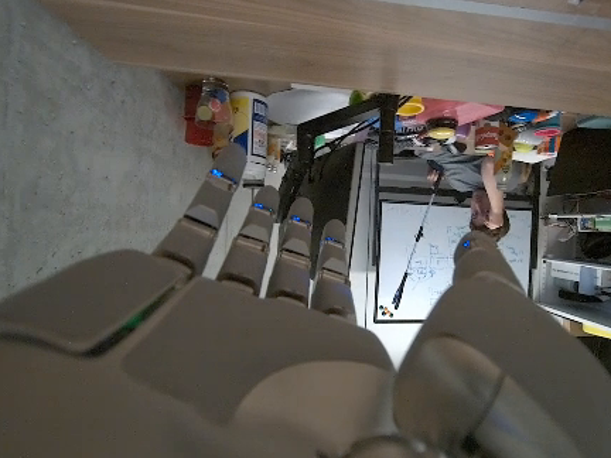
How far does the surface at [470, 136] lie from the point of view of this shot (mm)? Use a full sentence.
The distance from the camera to the surface at [470, 136] is 904 millimeters.
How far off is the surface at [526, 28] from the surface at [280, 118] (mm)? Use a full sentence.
The vector from the surface at [280, 118] to the surface at [526, 28] has a length of 753 millimeters.
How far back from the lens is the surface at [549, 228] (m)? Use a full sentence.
The distance between the lens and the surface at [549, 228] is 2.074 meters.
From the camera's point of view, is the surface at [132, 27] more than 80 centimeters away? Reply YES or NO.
NO
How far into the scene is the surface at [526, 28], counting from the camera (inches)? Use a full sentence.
Along the camera's viewing axis, the surface at [526, 28] is 14.5 inches out.
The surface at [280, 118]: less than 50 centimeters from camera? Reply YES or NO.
NO
